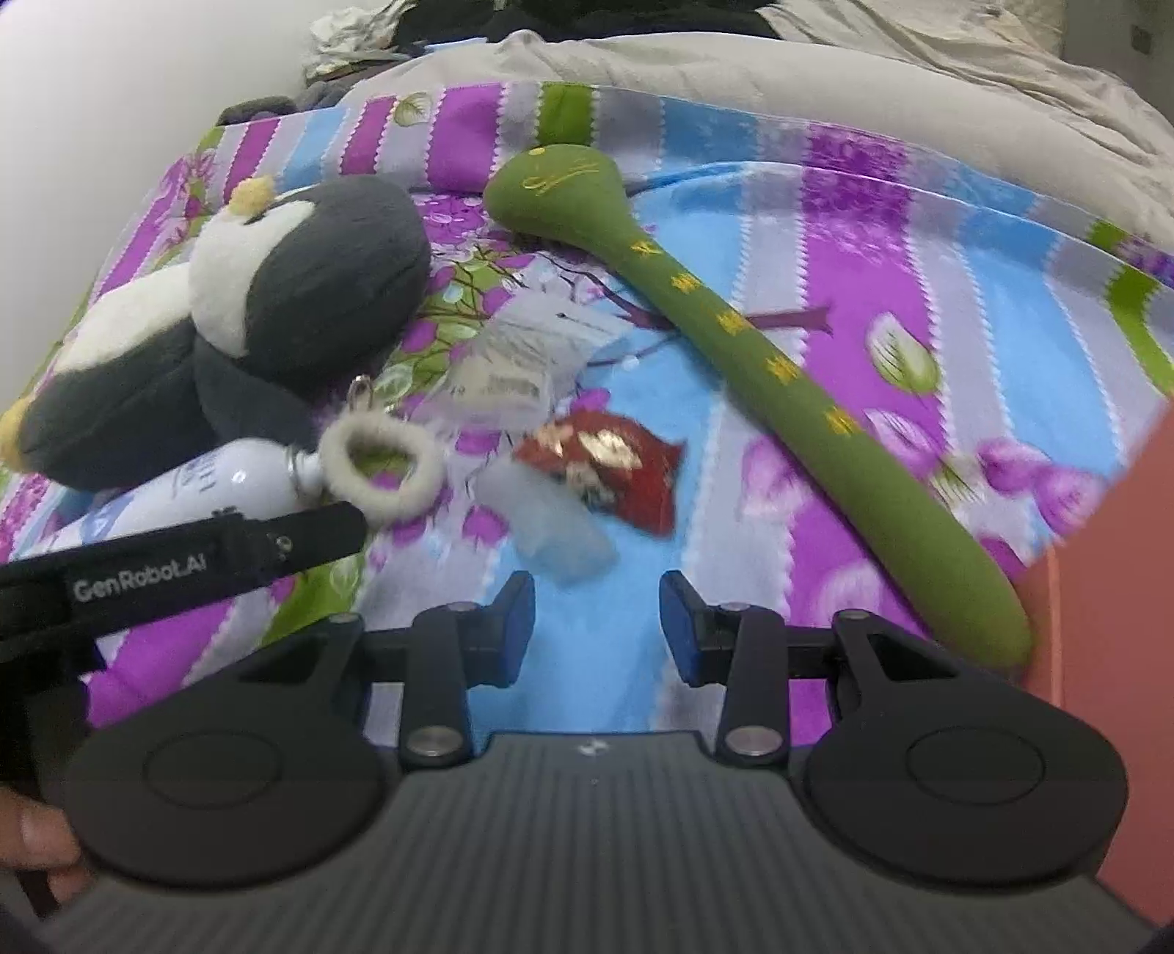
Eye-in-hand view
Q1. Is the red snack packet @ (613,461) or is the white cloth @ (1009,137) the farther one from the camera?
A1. That would be the white cloth.

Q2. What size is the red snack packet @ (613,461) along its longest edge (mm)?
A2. I make the red snack packet @ (613,461) about 67 mm.

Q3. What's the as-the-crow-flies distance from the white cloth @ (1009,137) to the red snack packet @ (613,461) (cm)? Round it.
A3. Looks like 45 cm.

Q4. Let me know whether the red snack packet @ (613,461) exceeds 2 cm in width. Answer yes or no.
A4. Yes

